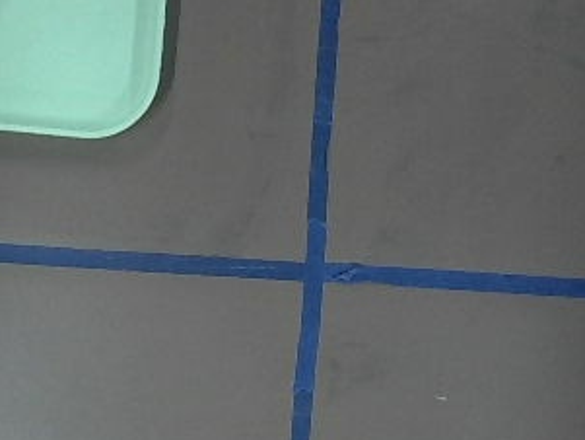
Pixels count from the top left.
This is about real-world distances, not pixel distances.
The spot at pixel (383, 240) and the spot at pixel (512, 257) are 68 mm apart.
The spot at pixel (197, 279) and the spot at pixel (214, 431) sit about 80 mm from each other.
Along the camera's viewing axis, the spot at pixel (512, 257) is 486 mm out.
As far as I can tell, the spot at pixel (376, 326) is 474 mm from the camera.
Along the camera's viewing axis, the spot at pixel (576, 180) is 492 mm out.
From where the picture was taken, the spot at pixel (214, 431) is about 460 mm away.
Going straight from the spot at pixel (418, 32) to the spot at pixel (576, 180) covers 112 mm.
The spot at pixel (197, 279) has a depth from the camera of 462 mm.
